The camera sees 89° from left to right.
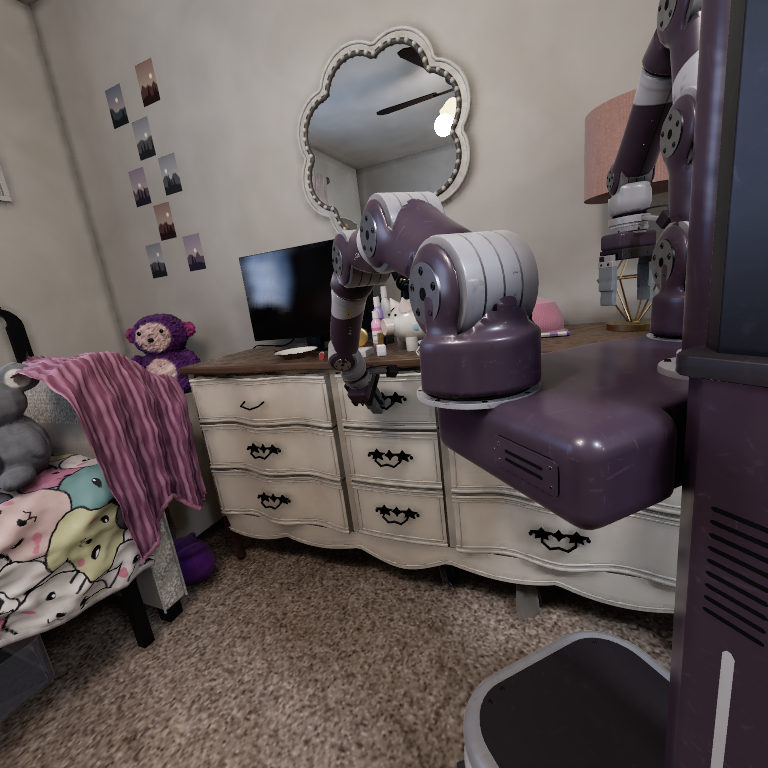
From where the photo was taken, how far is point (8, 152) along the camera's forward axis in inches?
67.57

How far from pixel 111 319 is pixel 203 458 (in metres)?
1.025

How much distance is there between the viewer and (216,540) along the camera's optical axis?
1.711 m

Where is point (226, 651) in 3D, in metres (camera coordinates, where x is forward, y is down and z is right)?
(1.148, 0.793, -0.467)

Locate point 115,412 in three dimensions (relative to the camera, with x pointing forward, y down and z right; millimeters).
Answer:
(1039, 76, -720)

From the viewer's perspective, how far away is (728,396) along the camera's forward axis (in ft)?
0.855

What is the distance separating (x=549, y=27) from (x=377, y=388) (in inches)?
44.12

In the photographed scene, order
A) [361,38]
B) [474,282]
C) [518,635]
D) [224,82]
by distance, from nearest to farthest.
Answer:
[474,282] → [518,635] → [361,38] → [224,82]

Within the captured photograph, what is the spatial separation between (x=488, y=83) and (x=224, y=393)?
4.234 ft

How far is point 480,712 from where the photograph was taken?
676mm

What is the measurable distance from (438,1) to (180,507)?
201.3cm

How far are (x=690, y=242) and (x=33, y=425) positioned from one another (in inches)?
56.61

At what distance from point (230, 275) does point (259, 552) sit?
120.4 centimetres

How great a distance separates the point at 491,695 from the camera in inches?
27.60

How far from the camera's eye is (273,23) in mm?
1379

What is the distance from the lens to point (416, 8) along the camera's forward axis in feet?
3.928

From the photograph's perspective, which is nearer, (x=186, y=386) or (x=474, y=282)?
(x=474, y=282)

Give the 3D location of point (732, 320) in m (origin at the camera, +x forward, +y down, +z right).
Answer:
(0.261, -0.043, 0.235)

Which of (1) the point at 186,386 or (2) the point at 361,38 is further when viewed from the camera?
(1) the point at 186,386

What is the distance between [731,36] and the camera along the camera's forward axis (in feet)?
0.800

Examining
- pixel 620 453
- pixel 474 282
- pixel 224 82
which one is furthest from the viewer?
pixel 224 82

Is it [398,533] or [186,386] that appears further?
[186,386]

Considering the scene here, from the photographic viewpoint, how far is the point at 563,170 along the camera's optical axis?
45.62 inches
